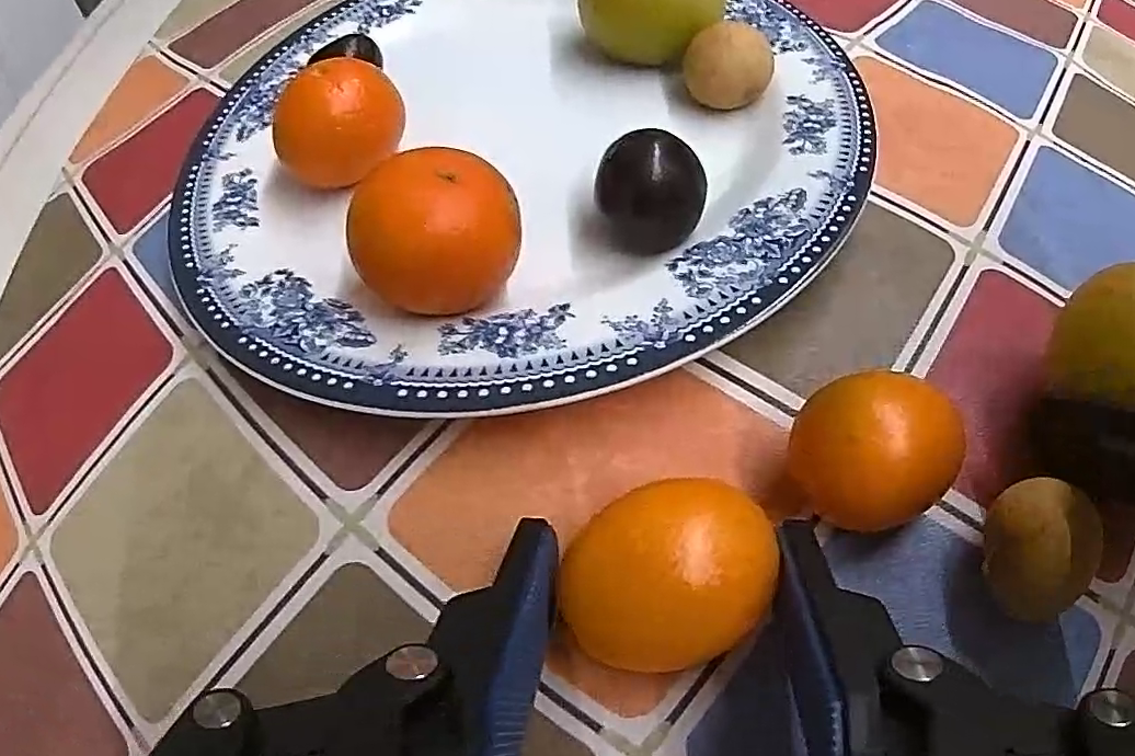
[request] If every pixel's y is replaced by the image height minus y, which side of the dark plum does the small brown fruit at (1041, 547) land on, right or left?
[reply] right
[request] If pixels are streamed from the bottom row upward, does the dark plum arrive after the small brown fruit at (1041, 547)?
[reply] yes
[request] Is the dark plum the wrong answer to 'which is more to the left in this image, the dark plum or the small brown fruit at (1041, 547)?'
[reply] no
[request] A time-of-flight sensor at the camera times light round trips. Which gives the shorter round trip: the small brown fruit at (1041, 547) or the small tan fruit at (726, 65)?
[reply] the small brown fruit
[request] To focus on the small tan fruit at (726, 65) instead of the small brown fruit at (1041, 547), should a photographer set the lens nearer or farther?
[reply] farther
